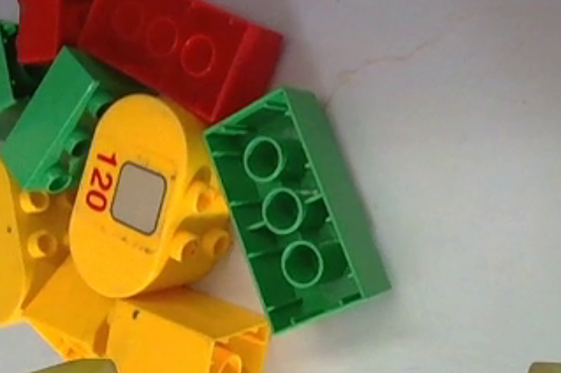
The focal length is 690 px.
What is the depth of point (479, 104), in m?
0.19
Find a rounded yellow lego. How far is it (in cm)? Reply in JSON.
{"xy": [150, 222], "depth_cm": 20.4}
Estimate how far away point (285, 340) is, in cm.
21.7
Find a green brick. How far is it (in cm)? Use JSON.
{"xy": [299, 213], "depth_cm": 19.2}
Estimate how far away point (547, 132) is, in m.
0.18
